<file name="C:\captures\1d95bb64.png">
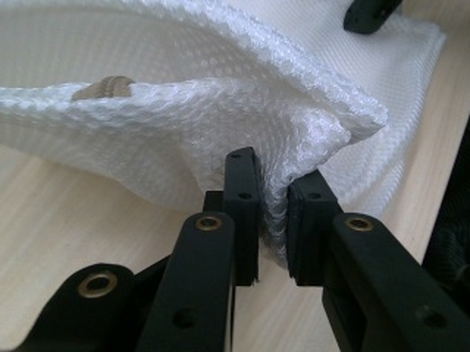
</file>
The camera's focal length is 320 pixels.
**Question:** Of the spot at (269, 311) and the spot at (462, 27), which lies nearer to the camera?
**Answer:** The spot at (269, 311).

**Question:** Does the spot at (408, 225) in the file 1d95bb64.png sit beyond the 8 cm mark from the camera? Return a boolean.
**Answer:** True

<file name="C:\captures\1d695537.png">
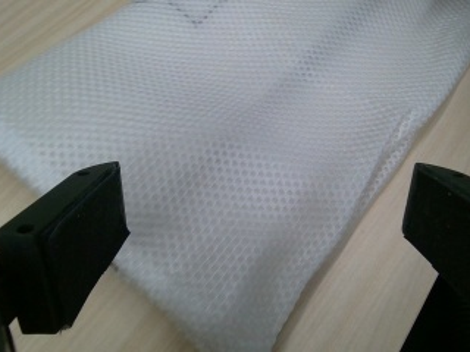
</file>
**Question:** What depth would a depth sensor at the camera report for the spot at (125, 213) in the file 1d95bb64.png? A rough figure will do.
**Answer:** 18 cm.

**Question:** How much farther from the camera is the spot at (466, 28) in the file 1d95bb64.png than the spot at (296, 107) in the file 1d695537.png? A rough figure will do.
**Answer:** 6 cm.

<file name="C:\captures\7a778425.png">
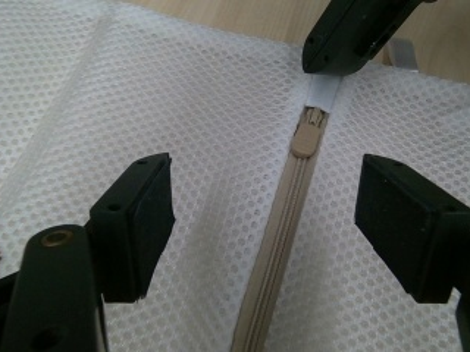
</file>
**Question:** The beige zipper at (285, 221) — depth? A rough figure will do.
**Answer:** 13 cm.

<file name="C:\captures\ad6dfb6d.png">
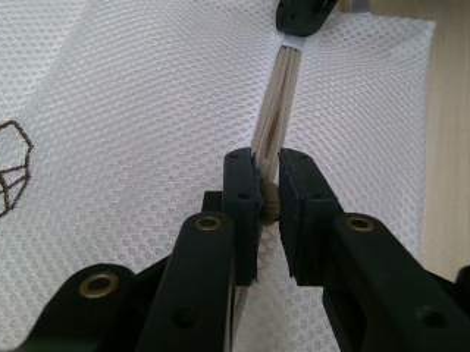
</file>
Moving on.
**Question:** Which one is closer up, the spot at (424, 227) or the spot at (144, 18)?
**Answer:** The spot at (424, 227).

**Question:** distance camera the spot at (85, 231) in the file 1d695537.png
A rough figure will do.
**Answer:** 8 cm.

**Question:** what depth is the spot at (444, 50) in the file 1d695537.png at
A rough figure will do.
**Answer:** 21 cm.

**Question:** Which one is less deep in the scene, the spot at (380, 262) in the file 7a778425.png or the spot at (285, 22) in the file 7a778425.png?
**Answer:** The spot at (380, 262) in the file 7a778425.png.

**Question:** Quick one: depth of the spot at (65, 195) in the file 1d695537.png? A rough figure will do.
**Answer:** 8 cm.

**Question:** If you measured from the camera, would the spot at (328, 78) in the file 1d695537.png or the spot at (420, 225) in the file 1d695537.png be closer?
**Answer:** The spot at (420, 225) in the file 1d695537.png.

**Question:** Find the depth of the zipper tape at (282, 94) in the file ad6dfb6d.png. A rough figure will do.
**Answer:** 17 cm.

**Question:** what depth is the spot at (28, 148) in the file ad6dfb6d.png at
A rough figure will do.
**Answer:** 15 cm.

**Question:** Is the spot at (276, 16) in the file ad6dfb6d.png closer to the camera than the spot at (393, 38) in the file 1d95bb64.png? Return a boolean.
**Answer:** True

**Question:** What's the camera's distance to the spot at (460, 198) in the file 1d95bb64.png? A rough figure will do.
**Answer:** 21 cm.

